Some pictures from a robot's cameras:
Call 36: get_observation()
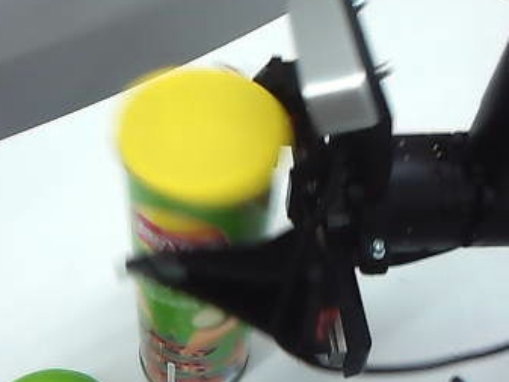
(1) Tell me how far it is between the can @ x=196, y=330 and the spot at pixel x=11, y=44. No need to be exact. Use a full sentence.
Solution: From the can @ x=196, y=330 to the spot at pixel x=11, y=44 it is 67 cm.
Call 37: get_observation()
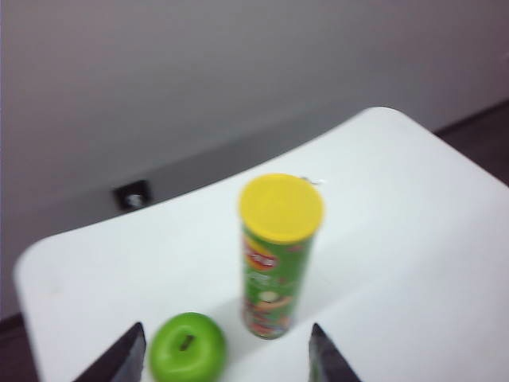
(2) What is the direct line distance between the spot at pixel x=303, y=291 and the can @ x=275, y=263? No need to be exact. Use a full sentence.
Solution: The direct distance between the spot at pixel x=303, y=291 and the can @ x=275, y=263 works out to 20 cm.
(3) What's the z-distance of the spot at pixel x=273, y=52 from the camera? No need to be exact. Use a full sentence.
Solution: From the lens, the spot at pixel x=273, y=52 is about 89 cm away.
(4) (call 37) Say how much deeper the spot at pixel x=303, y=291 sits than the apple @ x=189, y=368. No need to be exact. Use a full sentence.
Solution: From the viewpoint, the spot at pixel x=303, y=291 is farther than the apple @ x=189, y=368 by approximately 12 cm.
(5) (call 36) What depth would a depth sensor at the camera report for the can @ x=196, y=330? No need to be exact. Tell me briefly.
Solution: The can @ x=196, y=330 is at a depth of 34 cm.
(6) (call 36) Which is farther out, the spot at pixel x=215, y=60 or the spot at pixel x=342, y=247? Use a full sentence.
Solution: Measured from the camera, the farther of the spot at pixel x=215, y=60 and the spot at pixel x=342, y=247 is the spot at pixel x=215, y=60.
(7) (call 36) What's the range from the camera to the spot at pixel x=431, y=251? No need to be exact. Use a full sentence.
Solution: The spot at pixel x=431, y=251 lies at roughly 32 cm from the camera.
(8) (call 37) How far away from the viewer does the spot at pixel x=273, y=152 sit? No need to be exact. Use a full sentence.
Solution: The range from the camera to the spot at pixel x=273, y=152 is 115 cm.
